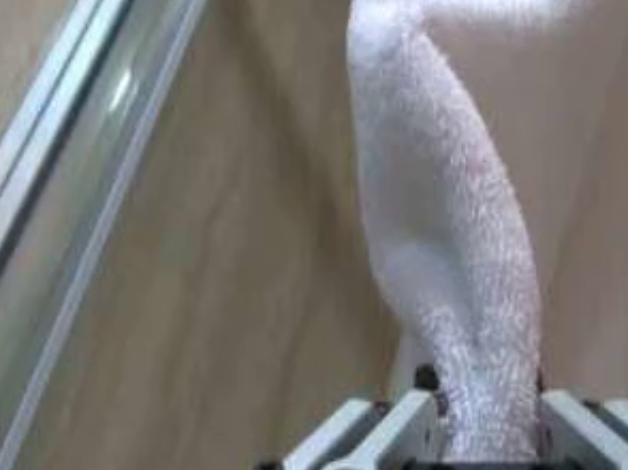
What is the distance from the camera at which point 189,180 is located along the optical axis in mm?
1126

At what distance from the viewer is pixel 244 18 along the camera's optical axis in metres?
1.25

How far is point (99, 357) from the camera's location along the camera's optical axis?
39.11 inches

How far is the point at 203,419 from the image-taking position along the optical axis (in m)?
1.06

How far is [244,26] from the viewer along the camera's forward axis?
1.25 metres

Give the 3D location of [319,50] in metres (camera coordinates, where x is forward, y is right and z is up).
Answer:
(1.341, 0.012, 0.269)

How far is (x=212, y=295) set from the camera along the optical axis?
110.6 centimetres

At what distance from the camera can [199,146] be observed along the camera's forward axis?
114.7cm

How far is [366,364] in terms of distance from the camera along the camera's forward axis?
4.109ft

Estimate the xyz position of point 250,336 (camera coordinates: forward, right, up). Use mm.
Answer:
(1132, -93, -115)

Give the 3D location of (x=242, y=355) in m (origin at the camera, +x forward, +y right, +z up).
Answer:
(1.115, -0.104, -0.135)

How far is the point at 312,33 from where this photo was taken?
52.71 inches
